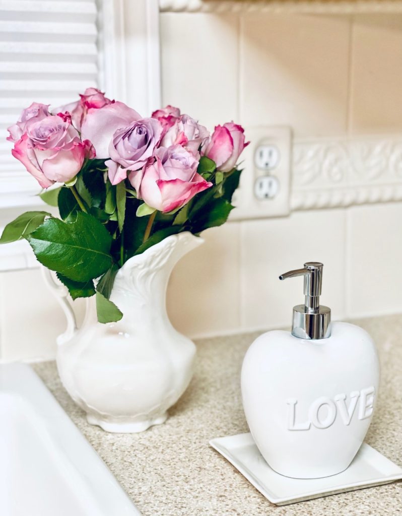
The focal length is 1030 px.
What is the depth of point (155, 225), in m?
0.991
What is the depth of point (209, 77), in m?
1.209
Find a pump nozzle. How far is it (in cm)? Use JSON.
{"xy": [312, 308], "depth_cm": 90.6}
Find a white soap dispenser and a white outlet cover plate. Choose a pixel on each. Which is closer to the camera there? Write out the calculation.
White soap dispenser: pixel (310, 389), depth ≈ 89.3 cm
White outlet cover plate: pixel (253, 173), depth ≈ 124.4 cm
Compare the depths: 89.3 < 124.4
Answer: white soap dispenser
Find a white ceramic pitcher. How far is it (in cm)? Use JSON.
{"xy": [129, 346], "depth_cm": 98.6}
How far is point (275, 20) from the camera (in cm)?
122.5
